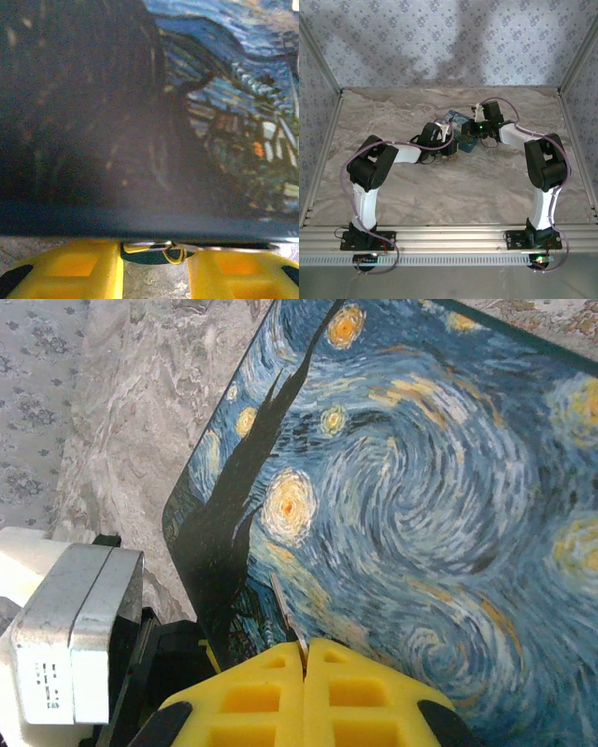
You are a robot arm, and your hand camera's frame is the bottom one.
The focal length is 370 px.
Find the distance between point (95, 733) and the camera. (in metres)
0.098m.

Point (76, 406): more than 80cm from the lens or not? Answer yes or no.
no

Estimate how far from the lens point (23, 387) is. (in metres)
Depth: 0.551m.

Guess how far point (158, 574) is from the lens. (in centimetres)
It's 31.3cm away.

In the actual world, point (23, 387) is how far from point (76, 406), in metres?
That's roughly 0.104m.

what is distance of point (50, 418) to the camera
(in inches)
It's 22.9in away.

